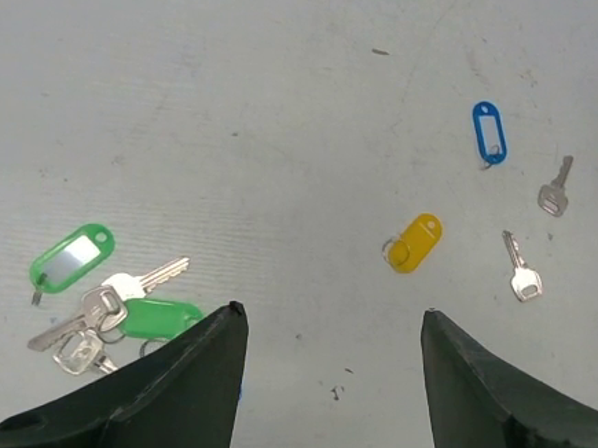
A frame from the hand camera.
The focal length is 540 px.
**From the camera's view, a person staring at the small key @ (x=524, y=282) hears 'look at the yellow-orange tag @ (x=411, y=248)'. Which way do they turn, left or right?**
left

**Picture this frame reflected across its vertical center line. On which side of the small key @ (x=524, y=282), right or left, does the green tag @ (x=66, y=261) land?**
right

**A tight bounding box around the green tag @ (x=66, y=261) must grow to also include the yellow-orange tag @ (x=411, y=248). Which side edge has to be pushed outward, the left or right one?**
right

